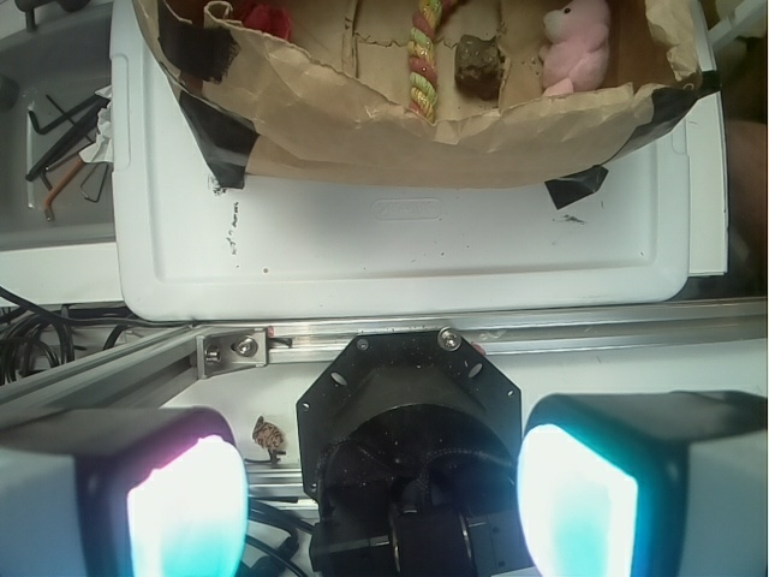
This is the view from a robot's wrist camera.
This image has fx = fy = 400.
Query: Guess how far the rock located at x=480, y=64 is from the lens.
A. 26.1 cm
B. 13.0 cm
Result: A.
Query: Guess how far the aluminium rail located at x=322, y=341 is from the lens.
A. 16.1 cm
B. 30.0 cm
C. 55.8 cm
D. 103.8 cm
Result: B.
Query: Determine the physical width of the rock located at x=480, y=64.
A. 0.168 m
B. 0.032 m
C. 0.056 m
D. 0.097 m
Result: B.
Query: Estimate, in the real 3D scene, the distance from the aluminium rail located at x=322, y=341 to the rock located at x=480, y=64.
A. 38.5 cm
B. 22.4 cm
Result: B.
